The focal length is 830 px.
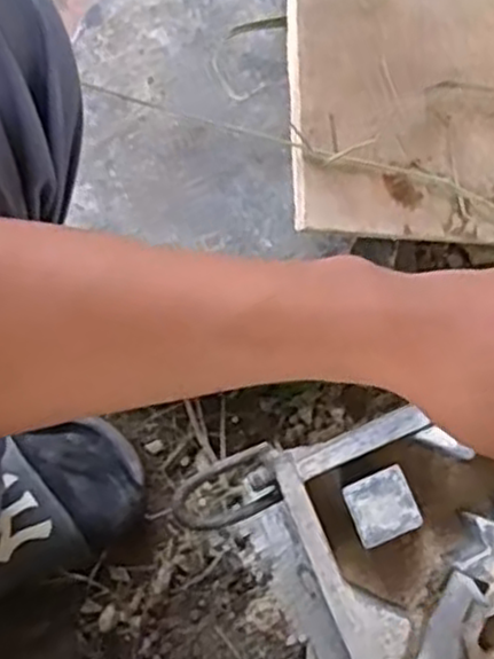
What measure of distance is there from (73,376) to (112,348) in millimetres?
16

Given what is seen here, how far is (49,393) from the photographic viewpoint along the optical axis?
0.29 meters

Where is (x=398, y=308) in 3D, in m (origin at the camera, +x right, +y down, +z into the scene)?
(0.058, -0.008, 0.313)

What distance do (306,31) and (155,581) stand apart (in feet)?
1.34

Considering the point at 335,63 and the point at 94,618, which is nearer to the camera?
the point at 335,63

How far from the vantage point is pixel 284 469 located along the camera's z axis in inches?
19.83

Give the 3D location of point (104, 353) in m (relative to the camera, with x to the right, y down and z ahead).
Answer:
(-0.048, 0.008, 0.291)

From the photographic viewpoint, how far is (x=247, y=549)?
633 millimetres

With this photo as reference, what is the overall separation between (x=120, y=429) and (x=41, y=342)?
1.246 ft

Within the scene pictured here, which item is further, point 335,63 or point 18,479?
point 18,479

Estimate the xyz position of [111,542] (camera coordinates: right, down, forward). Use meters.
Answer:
(-0.096, 0.154, 0.621)

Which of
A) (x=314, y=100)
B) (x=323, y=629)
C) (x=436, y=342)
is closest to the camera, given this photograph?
(x=436, y=342)

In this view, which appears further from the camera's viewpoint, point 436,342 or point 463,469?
point 463,469

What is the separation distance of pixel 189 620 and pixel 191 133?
14.16 inches

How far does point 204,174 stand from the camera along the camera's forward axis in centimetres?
59.8

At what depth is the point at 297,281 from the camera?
12.29 inches

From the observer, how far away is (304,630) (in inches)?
24.10

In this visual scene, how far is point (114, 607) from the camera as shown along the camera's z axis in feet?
2.07

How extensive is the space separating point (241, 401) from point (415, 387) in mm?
341

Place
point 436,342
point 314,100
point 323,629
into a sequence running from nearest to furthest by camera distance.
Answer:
point 436,342, point 314,100, point 323,629

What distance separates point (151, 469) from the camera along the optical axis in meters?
0.65

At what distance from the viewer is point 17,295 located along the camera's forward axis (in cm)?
27.9

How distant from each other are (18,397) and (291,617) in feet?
1.28
